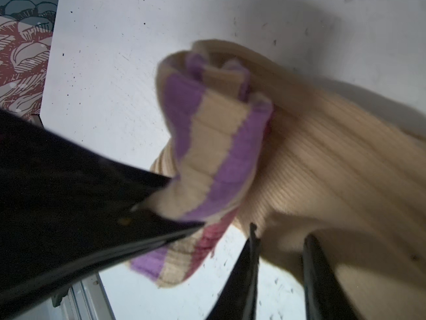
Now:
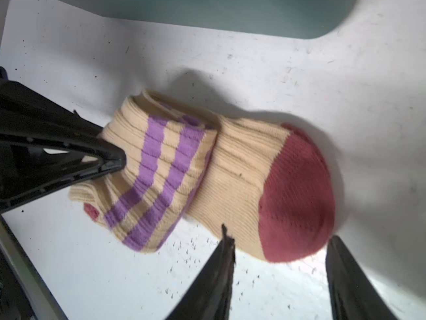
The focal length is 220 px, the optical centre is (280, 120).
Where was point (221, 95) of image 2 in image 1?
[324, 64]
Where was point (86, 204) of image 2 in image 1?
moved
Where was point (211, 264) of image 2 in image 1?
on the gripper
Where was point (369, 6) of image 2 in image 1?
out of view
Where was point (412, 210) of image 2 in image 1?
out of view
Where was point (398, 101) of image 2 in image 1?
out of view
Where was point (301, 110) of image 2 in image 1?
out of view
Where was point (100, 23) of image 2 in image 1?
out of view
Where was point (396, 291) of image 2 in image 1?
out of view
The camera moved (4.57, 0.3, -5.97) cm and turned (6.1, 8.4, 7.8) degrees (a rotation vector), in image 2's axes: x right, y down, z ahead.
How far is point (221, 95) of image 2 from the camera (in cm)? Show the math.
Match in image 1: (324, 64)
Lens distortion: small
Corrected for the turn = (324, 64) rotated by (-6.1, -8.4, -7.8) degrees = (285, 86)
Parallax in x = 285 - 221 = 64 px
Pixels from centre = 285 - 280 = 5 px
Depth = (focal length × move right - pixels from centre × move ahead) / parallax = (220 × 4.57 - 5 × (-5.97)) / 64 = (1005.4 - (-29.85)) / 64 = 1035.25 / 64 = 16.2 cm
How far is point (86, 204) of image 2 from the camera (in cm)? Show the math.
Match in image 1: it moved, so can't triangulate
Depth ≈ 14.8 cm
